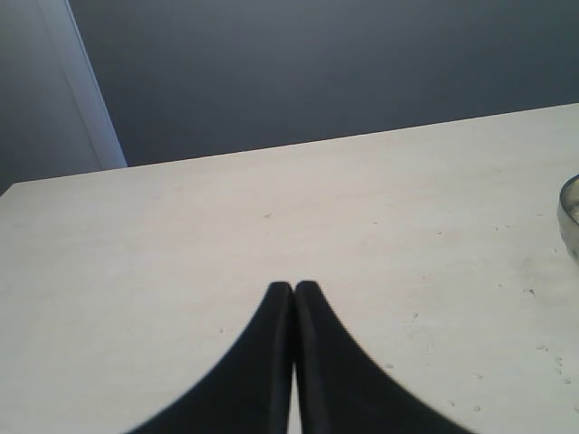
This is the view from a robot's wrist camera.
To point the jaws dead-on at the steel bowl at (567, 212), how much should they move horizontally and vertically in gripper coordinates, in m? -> Right 0.224 m, down 0.067 m
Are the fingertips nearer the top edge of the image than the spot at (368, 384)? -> Yes
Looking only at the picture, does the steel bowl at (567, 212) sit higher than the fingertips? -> Yes
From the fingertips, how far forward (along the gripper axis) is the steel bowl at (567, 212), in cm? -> Approx. 23.6 cm
